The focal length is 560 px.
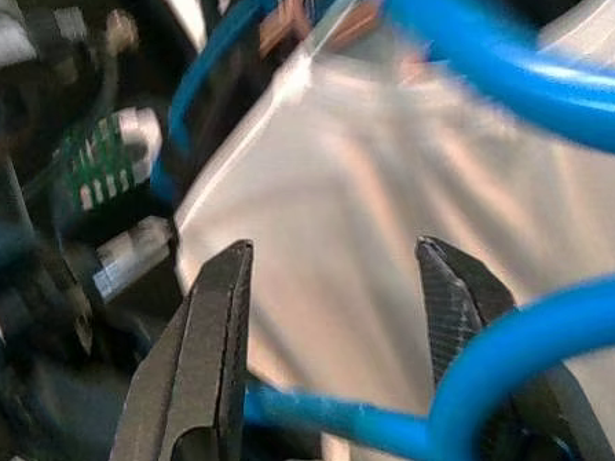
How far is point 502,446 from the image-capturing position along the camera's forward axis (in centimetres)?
7.3

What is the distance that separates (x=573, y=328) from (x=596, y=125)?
0.073 feet

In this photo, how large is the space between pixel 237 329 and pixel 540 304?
42 mm

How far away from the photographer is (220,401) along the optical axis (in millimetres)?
72

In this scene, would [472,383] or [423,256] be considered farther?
[423,256]

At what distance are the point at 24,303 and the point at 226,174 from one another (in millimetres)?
185

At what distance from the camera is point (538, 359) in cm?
6.4

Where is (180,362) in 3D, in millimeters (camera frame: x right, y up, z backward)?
(-17, -18, -77)

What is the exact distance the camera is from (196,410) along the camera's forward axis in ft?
0.23

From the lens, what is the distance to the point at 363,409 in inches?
4.25

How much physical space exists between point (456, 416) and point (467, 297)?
0.02 metres

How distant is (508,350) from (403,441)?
0.03 meters

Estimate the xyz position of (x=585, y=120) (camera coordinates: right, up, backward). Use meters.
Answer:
(0.030, 0.012, -0.061)

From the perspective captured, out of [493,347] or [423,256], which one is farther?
[423,256]

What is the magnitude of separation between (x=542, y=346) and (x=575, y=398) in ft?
0.06

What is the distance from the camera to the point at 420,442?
0.08 metres

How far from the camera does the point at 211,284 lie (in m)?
0.09

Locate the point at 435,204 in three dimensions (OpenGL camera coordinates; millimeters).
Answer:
(75, 16, -330)

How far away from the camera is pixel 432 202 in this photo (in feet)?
1.08

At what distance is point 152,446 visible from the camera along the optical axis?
0.07 metres
